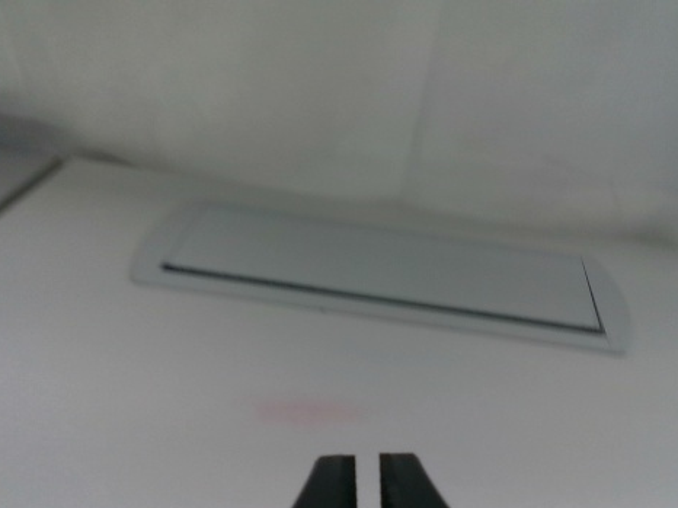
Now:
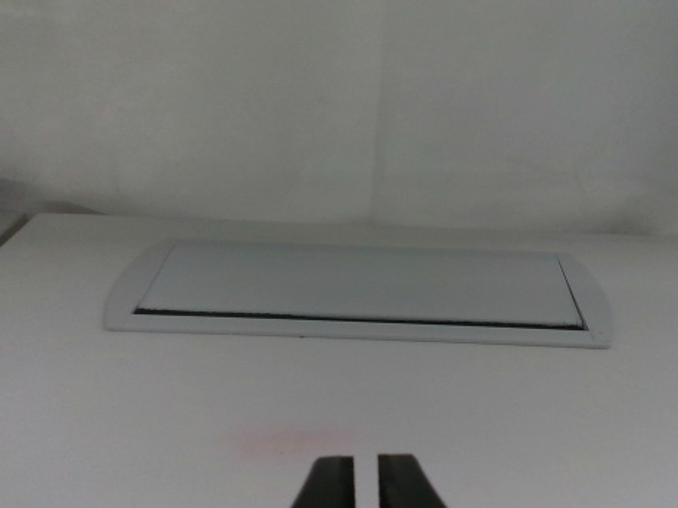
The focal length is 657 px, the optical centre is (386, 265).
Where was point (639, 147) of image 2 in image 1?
[677, 159]
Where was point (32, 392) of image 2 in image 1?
[59, 335]
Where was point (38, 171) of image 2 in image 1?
[78, 117]
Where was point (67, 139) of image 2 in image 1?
[110, 88]
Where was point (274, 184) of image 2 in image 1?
[308, 155]
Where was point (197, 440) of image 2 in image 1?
[214, 400]
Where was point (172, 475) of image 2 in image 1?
[188, 431]
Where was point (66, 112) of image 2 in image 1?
[111, 62]
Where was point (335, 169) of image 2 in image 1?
[370, 147]
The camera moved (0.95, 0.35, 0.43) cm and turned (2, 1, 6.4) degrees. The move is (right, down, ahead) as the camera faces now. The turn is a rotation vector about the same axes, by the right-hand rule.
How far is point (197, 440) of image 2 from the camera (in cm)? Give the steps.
Match in image 1: (214, 400)
Lens distortion: small
Corrected for the turn = (214, 400) rotated by (-2, -1, -6.4) degrees = (218, 444)
Disparity in x = 218 - 197 = 21 px
Pixels from centre = 218 - 386 = -168 px
Depth = (focal length * move right - pixels from centre * move ahead) / disparity = (657 * 0.95 - (-168) * 0.43) / 21 = (624.15 - (-72.24)) / 21 = 696.39 / 21 = 33.2 cm
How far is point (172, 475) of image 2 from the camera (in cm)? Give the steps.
Match in image 1: (188, 431)
Lens distortion: small
Corrected for the turn = (188, 431) rotated by (-2, -1, -6.4) degrees = (195, 479)
Disparity in x = 195 - 172 = 23 px
Pixels from centre = 195 - 386 = -191 px
Depth = (focal length * move right - pixels from centre * move ahead) / disparity = (657 * 0.95 - (-191) * 0.43) / 23 = (624.15 - (-82.13)) / 23 = 706.28 / 23 = 30.7 cm
